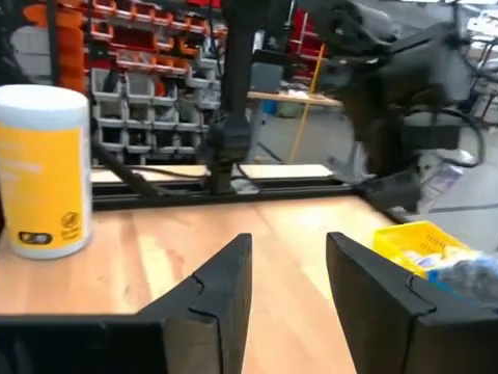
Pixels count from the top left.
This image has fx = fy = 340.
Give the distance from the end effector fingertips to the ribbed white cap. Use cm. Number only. 38.1
